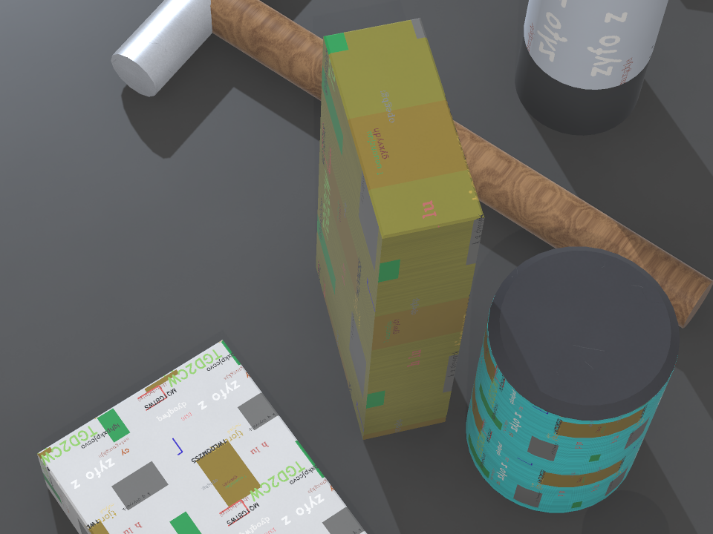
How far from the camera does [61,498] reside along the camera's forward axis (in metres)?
0.798

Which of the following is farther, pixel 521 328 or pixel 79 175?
pixel 79 175

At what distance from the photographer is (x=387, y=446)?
32.81 inches

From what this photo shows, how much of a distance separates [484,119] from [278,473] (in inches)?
8.62

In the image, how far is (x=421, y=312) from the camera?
73.3 centimetres

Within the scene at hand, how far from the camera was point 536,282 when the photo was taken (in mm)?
749

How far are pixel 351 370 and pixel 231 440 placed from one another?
6.5 centimetres

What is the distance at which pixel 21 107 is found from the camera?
2.972ft

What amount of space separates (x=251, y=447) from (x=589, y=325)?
0.150 m

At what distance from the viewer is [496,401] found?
758 mm

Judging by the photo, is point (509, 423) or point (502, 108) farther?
point (502, 108)

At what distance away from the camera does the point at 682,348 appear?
86.0 centimetres

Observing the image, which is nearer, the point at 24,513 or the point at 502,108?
the point at 24,513

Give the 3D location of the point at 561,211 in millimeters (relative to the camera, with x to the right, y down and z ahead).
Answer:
(91, -25, 861)

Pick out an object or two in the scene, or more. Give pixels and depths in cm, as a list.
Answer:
- box [394,225]: 67.2 cm

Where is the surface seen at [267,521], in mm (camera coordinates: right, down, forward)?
(-36, 102, 775)

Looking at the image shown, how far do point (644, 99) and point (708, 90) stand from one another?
32 millimetres

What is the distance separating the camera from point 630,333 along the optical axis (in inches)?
29.13
